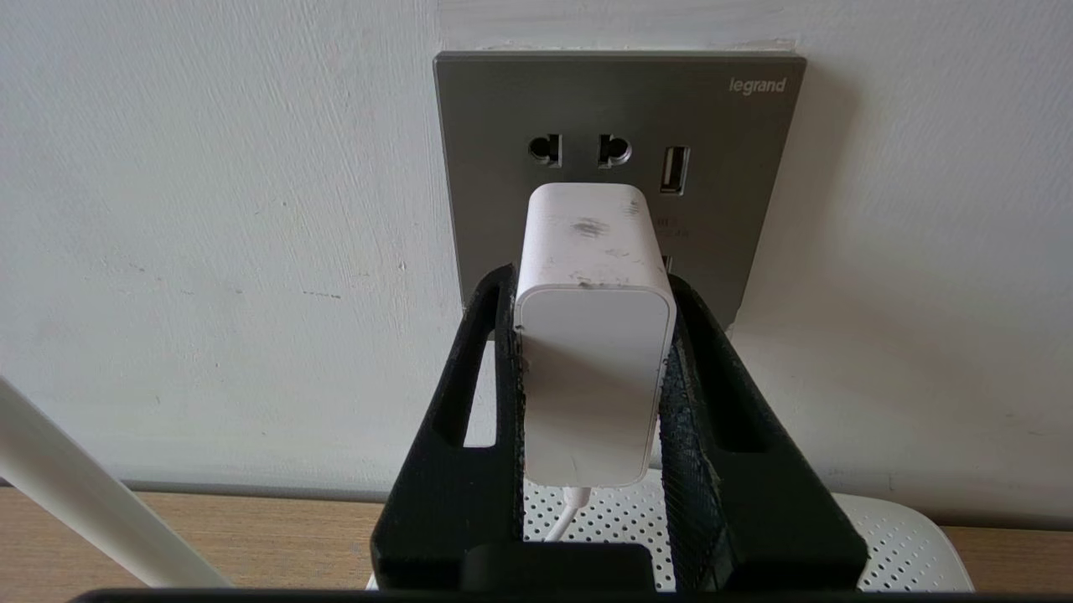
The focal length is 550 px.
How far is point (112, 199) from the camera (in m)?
0.16
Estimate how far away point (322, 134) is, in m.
0.14
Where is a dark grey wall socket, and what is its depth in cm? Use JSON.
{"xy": [619, 100], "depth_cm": 12.5}
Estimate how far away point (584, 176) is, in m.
0.14
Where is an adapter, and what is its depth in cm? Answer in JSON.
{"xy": [596, 335], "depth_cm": 10.3}
